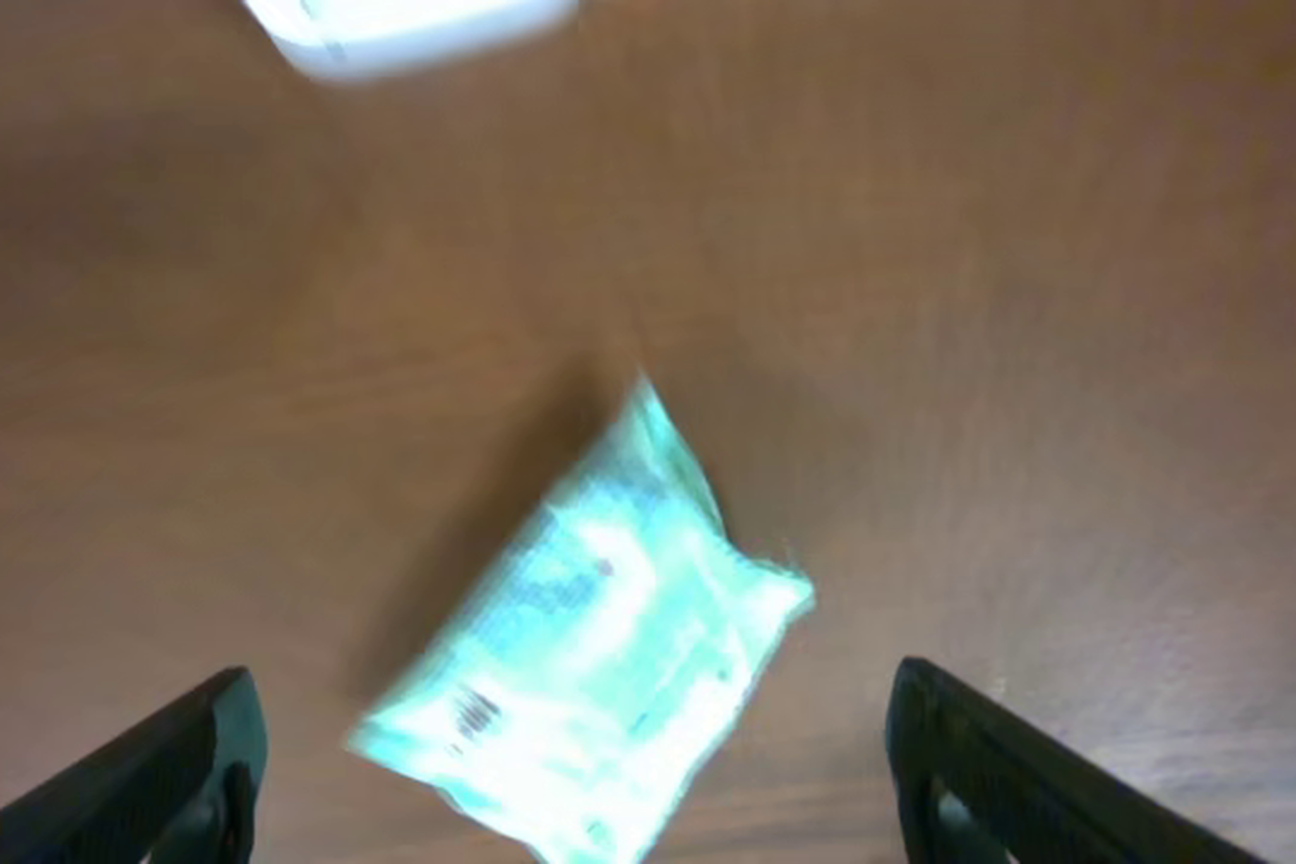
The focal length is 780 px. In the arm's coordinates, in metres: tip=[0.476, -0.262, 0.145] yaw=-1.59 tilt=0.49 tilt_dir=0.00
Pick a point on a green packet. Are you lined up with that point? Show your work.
Green packet: at (560, 711)
Going straight down, the gripper lands at: (581, 574)
Gap right in the image ≈ -0.005 m
Gap up in the image ≈ -0.036 m
Image right, in the arm's axes = (cos(yaw), sin(yaw)) = (cos(-1.59), sin(-1.59)) = (-0.019, -1.000)
Image up, in the arm's axes = (-sin(yaw), cos(yaw)) = (1.000, -0.019)
Move = gap right * image right + gap up * image up = -0.005 * (-0.019, -1.000) + (-0.036) * (1.000, -0.019) = (-0.036, 0.006) m
New position = tip + move = (0.476, -0.262) + (-0.036, 0.006) = (0.440, -0.256) m
Distance to move = sqrt((-0.036)^2 + 0.006^2) = 0.036 m
Lined up (within 0.02 m)? 0.036 >= 0.02, so no
